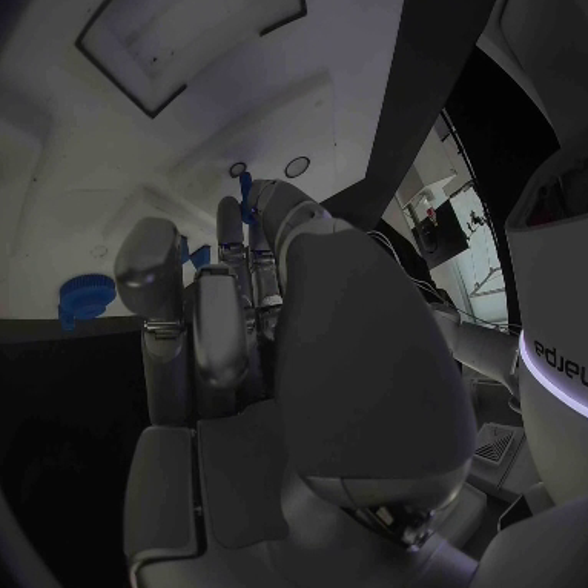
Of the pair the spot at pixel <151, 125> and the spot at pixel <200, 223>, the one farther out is the spot at pixel <200, 223>.
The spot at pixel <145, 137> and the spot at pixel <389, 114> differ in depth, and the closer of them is the spot at pixel <145, 137>.
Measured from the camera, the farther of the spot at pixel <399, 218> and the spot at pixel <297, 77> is the spot at pixel <399, 218>.
